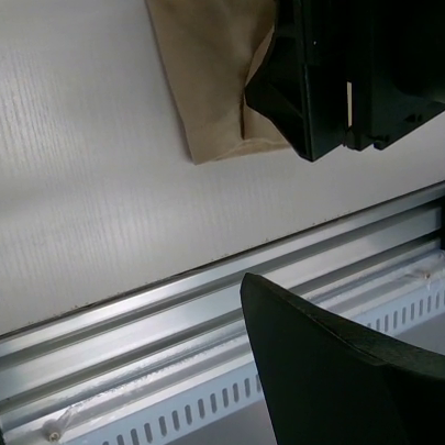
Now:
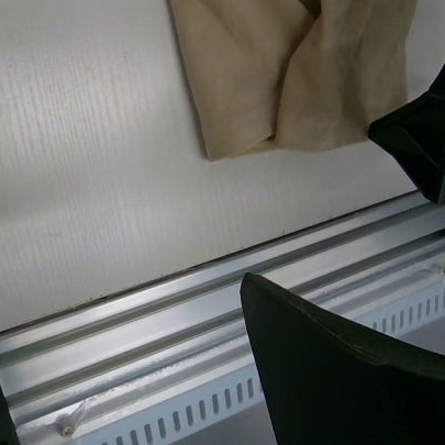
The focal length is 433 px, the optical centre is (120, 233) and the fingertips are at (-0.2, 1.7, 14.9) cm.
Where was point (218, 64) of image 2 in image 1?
[198, 69]
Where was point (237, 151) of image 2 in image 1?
[221, 154]
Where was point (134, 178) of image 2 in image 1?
[118, 186]
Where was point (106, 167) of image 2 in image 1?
[89, 177]
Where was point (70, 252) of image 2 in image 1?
[55, 261]
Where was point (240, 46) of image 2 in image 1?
[219, 51]
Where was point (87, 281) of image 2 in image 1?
[72, 289]
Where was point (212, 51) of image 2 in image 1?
[192, 56]
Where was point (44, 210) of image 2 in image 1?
[28, 220]
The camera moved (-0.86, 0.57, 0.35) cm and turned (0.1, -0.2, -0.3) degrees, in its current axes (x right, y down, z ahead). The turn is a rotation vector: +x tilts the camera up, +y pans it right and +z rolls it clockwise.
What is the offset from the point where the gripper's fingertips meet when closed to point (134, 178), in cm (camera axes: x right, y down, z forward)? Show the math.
Same point in image 1: (118, 186)
Lens distortion: small
Corrected for the turn = (118, 186) rotated by (-0.1, 0.2, 0.3) degrees = (120, 187)
Parallax in x = 120 - 134 = -14 px
Pixels from centre = 120 - 120 = 0 px
Depth = (focal length * move right - pixels from centre * move ahead) / parallax = (433 * (-0.86) - 0 * 0.35) / (-14) = (-372.38 - 0) / (-14) = -372.38 / (-14) = 26.6 cm
Right of the camera = (x - centre x) * depth / focal length = (134 - 120) * 26.6 / 433 = 0.9 cm
Down from the camera = (y - centre y) * depth / focal length = (178 - 233) * 26.6 / 433 = -3.4 cm
Offset = (right, down, depth) - fingertips = (0.9, -3.4, 26.6) - (-0.2, 1.7, 14.9) = (1.1, -5.1, 11.7) cm
Between the fingers? no
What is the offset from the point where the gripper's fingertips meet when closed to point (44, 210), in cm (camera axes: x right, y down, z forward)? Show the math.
Same point in image 1: (28, 220)
Lens distortion: small
Corrected for the turn = (28, 220) rotated by (-0.1, 0.2, 0.3) degrees = (30, 220)
Parallax in x = 30 - 44 = -14 px
Pixels from centre = 30 - 120 = -90 px
Depth = (focal length * move right - pixels from centre * move ahead) / parallax = (433 * (-0.86) - (-90) * 0.35) / (-14) = (-372.38 - (-31.5)) / (-14) = -340.88 / (-14) = 24.3 cm
Right of the camera = (x - centre x) * depth / focal length = (44 - 120) * 24.3 / 433 = -4.3 cm
Down from the camera = (y - centre y) * depth / focal length = (210 - 233) * 24.3 / 433 = -1.3 cm
Offset = (right, down, depth) - fingertips = (-4.3, -1.3, 24.3) - (-0.2, 1.7, 14.9) = (-4.1, -3.0, 9.4) cm
Between the fingers? no
